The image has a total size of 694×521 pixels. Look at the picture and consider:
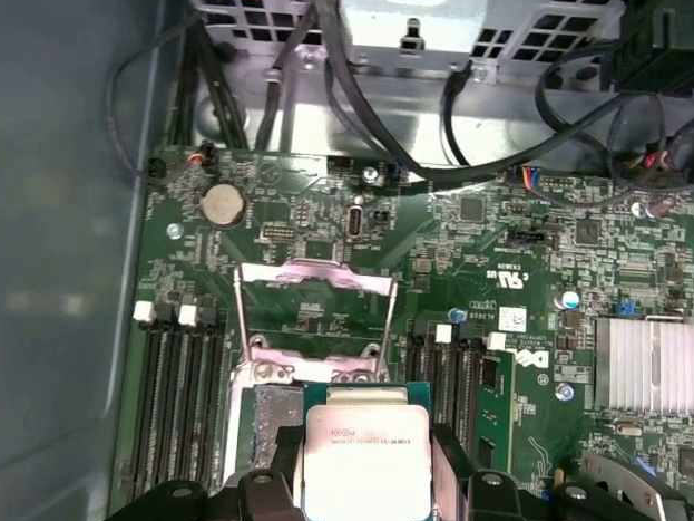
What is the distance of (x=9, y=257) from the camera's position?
5.35 inches

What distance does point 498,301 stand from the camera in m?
0.216

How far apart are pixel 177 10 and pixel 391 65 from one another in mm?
145

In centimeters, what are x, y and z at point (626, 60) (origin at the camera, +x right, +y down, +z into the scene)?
(10.7, -7.6, 16.8)

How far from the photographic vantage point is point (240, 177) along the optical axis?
22.2 centimetres

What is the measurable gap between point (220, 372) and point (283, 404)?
34 millimetres

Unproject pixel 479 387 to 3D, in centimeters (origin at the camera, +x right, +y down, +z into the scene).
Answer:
(6.1, 5.8, 20.3)

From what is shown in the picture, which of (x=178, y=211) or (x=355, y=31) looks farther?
(x=178, y=211)

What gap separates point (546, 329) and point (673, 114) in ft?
0.425

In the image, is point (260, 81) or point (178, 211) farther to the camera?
point (260, 81)

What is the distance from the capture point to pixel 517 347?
214mm

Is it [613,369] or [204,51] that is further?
[204,51]

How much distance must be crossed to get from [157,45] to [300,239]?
11.2 cm

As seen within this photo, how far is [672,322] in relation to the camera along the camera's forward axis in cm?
20.8

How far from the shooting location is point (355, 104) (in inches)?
6.67

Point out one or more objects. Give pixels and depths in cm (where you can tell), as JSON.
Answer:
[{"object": "cpu cover", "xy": [316, 277]}, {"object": "finned heat sink", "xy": [651, 365], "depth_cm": 20.3}]

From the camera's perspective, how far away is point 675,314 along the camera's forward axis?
21.5 centimetres

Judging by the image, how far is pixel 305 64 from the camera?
0.241m
